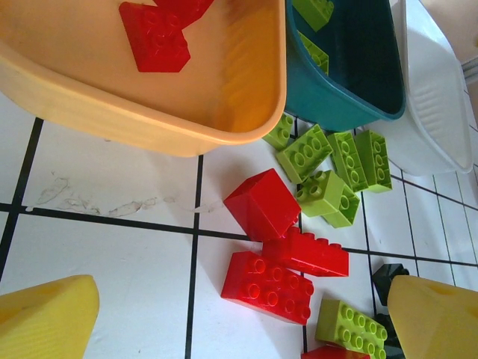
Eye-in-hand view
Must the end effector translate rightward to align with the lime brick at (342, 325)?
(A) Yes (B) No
(A) Yes
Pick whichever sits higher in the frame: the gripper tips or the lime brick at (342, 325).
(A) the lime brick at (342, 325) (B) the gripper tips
(B) the gripper tips
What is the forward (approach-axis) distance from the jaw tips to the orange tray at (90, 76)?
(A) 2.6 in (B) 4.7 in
(B) 4.7 in
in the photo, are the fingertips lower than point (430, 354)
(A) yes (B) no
(B) no
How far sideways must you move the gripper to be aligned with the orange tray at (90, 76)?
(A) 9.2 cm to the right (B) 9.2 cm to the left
(B) 9.2 cm to the left
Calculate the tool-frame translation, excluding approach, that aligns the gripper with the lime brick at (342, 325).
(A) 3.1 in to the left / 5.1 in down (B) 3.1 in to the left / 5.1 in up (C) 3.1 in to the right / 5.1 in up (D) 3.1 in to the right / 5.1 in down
(D) 3.1 in to the right / 5.1 in down
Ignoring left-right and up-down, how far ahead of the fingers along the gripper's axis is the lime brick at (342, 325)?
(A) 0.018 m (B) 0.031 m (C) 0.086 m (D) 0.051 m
(C) 0.086 m
